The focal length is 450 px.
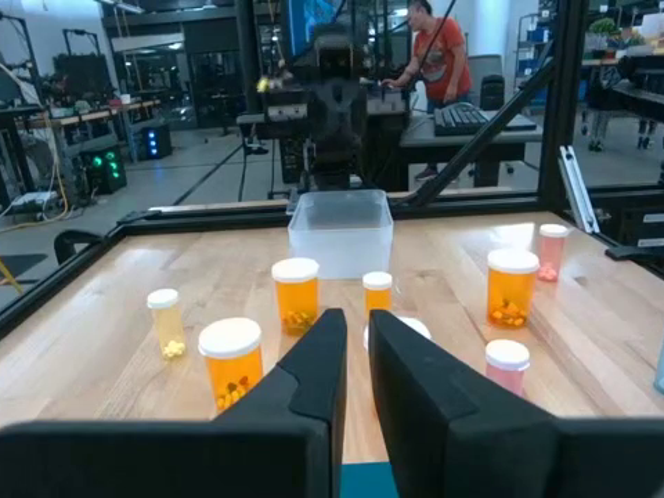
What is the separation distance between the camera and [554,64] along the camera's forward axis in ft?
2.227

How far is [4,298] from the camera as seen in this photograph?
249.6 centimetres

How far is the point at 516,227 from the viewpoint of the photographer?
2.235 feet

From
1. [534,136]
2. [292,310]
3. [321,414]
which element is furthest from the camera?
[534,136]

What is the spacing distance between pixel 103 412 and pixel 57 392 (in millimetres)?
60

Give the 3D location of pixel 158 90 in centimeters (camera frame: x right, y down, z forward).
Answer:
(-187.2, -170.4, 475.7)

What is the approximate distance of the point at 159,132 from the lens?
4830 millimetres

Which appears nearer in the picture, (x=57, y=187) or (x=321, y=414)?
(x=321, y=414)

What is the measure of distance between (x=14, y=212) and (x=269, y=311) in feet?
14.249

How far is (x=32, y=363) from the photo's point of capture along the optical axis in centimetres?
41.1

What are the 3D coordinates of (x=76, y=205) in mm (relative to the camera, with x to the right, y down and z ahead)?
(-2312, -394, 3959)

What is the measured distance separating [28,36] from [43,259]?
2.337 metres

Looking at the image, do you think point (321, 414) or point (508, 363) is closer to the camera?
point (321, 414)

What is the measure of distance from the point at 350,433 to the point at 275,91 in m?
0.404

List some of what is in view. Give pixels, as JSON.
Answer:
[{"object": "person", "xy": [439, 62]}]

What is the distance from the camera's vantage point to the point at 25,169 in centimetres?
375.2

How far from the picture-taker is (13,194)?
3898 mm

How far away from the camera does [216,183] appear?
3938mm
